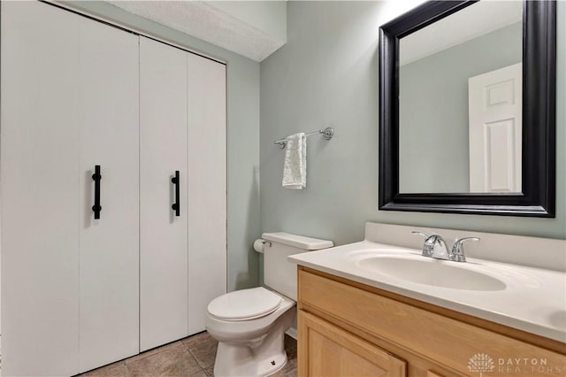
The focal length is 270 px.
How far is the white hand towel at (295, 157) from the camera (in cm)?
177.1
